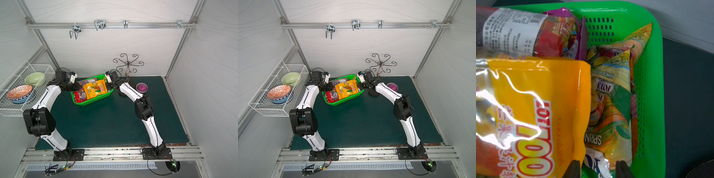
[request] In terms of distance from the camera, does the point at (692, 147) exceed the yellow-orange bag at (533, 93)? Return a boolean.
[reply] true
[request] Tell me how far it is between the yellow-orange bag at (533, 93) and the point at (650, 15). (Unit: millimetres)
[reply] approximately 180 millimetres
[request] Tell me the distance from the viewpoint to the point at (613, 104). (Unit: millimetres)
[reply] approximately 140 millimetres
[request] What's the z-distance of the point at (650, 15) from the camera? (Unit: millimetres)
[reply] approximately 187 millimetres
